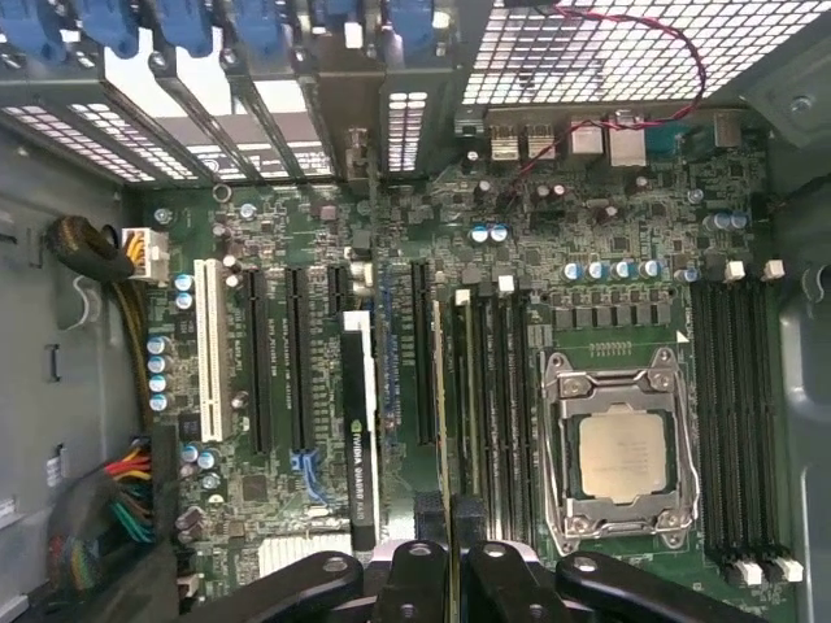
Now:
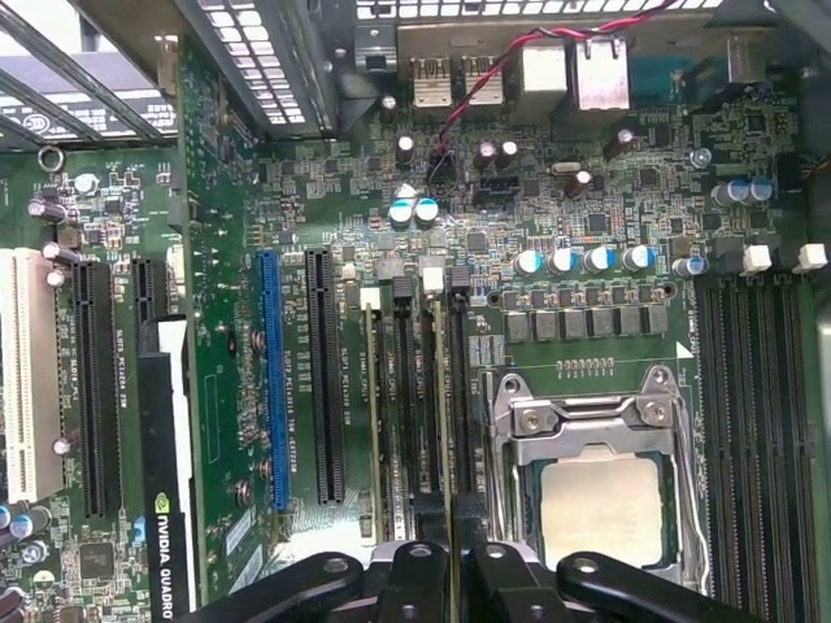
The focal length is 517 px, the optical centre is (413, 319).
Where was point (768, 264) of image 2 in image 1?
[742, 274]
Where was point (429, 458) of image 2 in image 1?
[497, 414]
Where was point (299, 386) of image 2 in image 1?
[403, 360]
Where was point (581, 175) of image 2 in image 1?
[609, 209]
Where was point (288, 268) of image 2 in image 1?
[395, 274]
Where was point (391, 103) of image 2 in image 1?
[473, 156]
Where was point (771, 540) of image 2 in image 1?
[744, 475]
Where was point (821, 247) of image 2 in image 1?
[780, 262]
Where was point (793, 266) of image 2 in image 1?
[761, 276]
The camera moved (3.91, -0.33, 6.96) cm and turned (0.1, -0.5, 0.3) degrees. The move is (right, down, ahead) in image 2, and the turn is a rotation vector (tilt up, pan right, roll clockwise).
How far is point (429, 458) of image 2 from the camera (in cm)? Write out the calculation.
Same point in image 1: (497, 414)
Lens distortion: small
Corrected for the turn = (497, 414) rotated by (-0.1, 0.5, -0.3) degrees = (502, 415)
Shift in x = 502 - 429 = 73 px
Pixels from centre = 502 - 413 = 89 px
Depth = (focal length * move right - pixels from centre * move ahead) / shift = (517 * 3.91 - 89 * 6.96) / 73 = (2021.47 - 619.44) / 73 = 1402.03 / 73 = 19.2 cm
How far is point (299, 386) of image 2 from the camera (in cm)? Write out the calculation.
Same point in image 1: (403, 360)
Lens distortion: small
Corrected for the turn = (403, 360) rotated by (-0.1, 0.5, -0.3) degrees = (408, 361)
Shift in x = 408 - 299 = 109 px
Pixels from centre = 408 - 413 = -5 px
Depth = (focal length * move right - pixels from centre * move ahead) / shift = (517 * 3.91 - (-5) * 6.96) / 109 = (2021.47 - (-34.8)) / 109 = 2056.27 / 109 = 18.9 cm
